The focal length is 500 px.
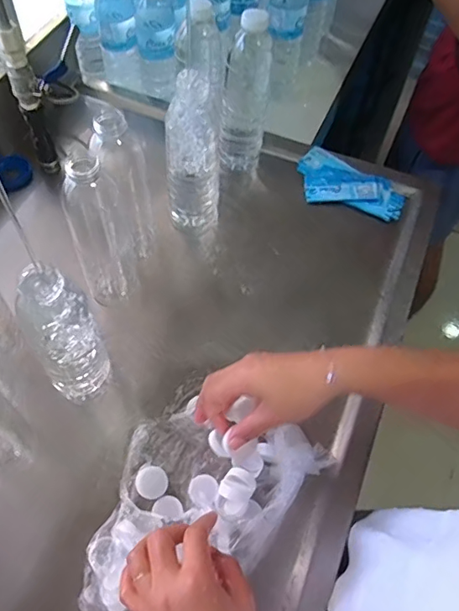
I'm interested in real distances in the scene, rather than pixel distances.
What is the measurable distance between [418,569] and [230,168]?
0.58 metres

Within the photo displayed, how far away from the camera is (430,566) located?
306mm

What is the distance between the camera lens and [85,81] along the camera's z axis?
835mm

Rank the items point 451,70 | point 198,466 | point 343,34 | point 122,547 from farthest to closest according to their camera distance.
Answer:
point 343,34
point 451,70
point 198,466
point 122,547

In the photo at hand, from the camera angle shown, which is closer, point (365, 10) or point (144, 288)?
point (144, 288)

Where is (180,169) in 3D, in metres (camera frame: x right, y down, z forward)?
(-0.058, -0.160, 0.585)

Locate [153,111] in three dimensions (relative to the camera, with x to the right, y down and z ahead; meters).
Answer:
(-0.125, -0.315, 0.808)

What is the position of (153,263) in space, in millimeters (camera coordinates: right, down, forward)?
(-102, -56, 666)

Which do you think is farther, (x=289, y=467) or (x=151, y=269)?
(x=151, y=269)

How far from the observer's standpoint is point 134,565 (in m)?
0.39

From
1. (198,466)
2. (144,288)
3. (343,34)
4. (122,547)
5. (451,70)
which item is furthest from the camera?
(343,34)

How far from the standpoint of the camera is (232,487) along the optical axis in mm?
486

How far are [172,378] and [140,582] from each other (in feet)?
0.74

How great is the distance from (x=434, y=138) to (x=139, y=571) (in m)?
0.85

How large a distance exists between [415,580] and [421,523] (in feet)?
0.17

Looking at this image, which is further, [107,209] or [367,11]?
[367,11]

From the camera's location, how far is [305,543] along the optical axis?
0.49 m

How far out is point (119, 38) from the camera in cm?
74.8

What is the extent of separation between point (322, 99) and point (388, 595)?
0.78 metres

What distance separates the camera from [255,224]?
2.287 ft

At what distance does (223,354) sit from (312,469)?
160mm

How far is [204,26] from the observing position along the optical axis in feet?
1.99

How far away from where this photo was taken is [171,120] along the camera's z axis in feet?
1.75
